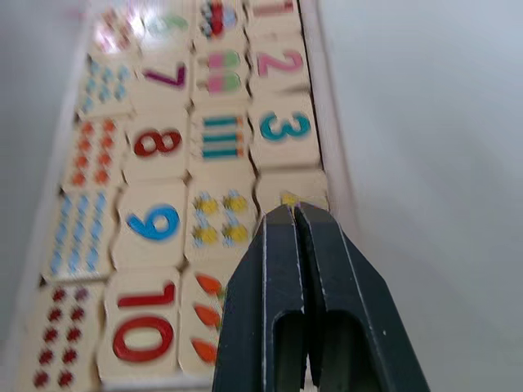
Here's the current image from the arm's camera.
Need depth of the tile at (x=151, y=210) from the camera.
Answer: 12.7 centimetres
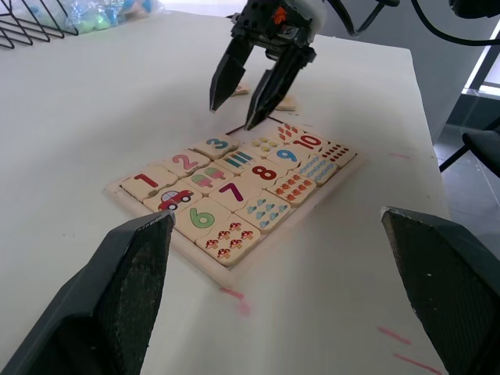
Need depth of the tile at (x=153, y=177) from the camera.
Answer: 24.2 centimetres
